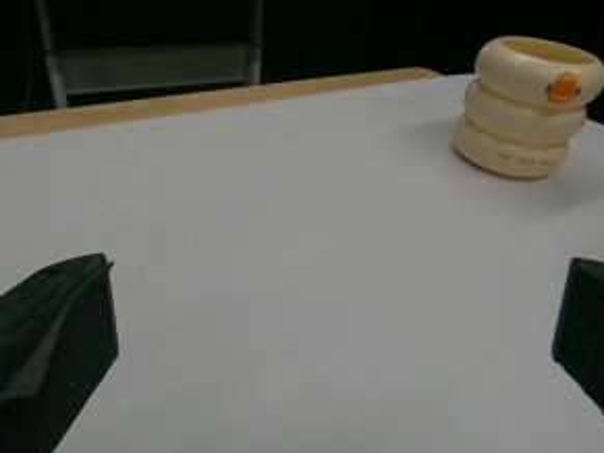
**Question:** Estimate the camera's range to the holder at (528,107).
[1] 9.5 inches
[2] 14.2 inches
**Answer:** 2

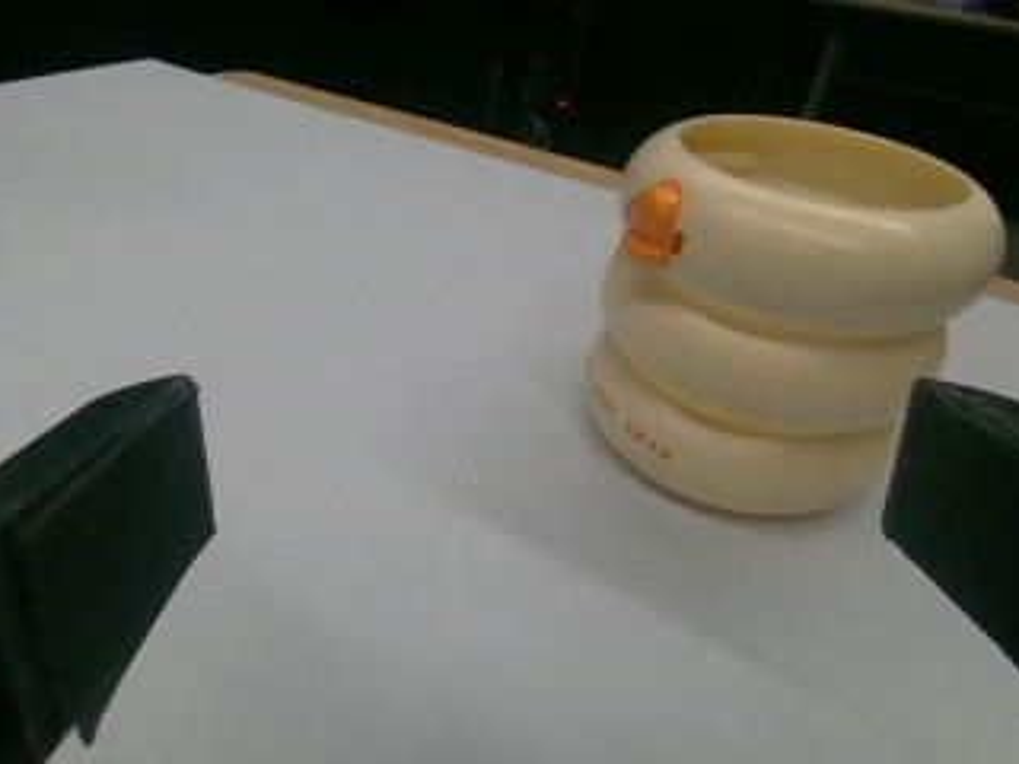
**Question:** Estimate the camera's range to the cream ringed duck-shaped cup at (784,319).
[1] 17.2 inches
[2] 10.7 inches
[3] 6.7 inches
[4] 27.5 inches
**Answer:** 3

